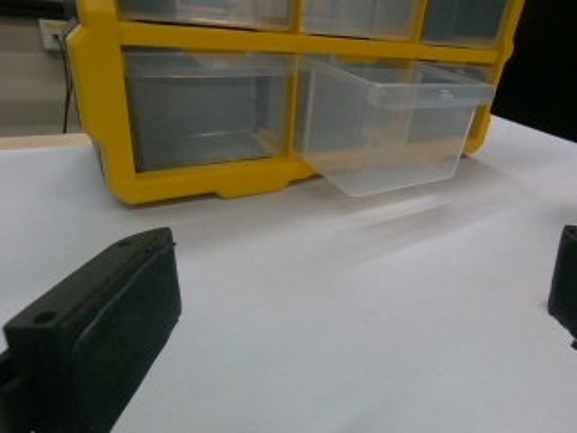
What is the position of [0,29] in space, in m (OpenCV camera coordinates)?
(-0.875, -0.571, 1.280)

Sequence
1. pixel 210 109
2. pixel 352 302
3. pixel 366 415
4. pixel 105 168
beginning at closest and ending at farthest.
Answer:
pixel 366 415
pixel 352 302
pixel 105 168
pixel 210 109

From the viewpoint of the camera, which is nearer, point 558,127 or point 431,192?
point 431,192

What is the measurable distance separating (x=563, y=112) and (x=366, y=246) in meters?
1.06

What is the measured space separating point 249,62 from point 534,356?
0.25m

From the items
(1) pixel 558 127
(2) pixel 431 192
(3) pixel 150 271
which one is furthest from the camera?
(1) pixel 558 127

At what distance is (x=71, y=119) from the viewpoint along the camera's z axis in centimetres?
148.5

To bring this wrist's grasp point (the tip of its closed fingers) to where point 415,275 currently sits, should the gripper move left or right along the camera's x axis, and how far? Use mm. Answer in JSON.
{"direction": "right", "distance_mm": 61}

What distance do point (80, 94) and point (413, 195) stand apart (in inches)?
10.29

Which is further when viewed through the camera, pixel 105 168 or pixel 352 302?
pixel 105 168

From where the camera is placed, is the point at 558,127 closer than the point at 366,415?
No

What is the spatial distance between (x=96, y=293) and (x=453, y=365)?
6.81 inches

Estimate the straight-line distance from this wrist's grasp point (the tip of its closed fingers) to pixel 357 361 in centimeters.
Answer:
9.4

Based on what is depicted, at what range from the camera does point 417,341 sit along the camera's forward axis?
0.20 metres

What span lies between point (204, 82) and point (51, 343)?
0.24 m

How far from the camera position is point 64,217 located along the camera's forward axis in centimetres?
27.0

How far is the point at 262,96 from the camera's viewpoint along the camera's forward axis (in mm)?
299

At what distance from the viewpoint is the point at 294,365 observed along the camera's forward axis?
7.05 inches

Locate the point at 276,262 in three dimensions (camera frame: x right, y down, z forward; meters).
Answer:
(-0.007, 0.029, 0.245)

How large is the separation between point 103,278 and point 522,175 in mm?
450

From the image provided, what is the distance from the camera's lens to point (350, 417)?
15.8 centimetres

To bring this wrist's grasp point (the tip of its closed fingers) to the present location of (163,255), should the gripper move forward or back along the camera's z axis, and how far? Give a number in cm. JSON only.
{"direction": "back", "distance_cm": 2.7}

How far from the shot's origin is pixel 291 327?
0.20 m

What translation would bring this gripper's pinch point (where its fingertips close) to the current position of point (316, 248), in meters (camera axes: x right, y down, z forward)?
(-0.001, 0.014, 0.150)

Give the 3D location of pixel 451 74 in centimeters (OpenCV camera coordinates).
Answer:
(14.2, -12.3, 32.7)

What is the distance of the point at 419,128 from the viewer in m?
0.27

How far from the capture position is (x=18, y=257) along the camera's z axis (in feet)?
0.76
